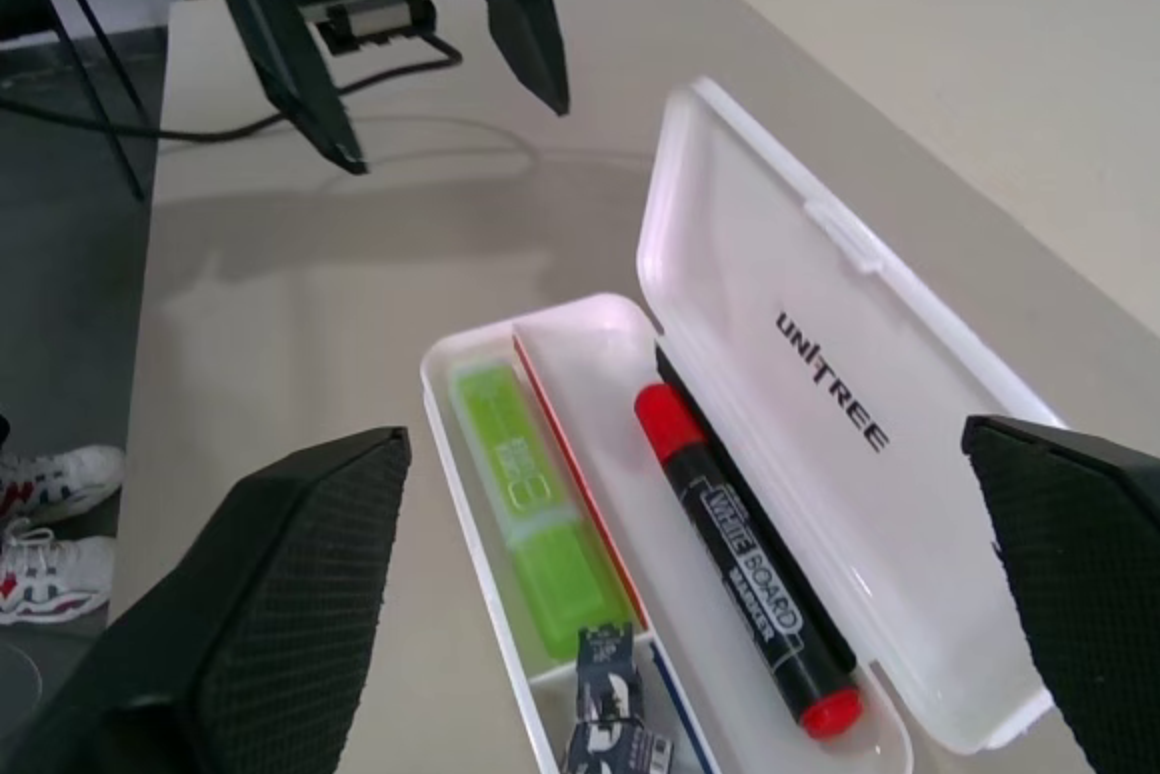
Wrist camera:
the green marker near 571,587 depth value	21.2 cm.
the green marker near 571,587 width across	2.1 cm.
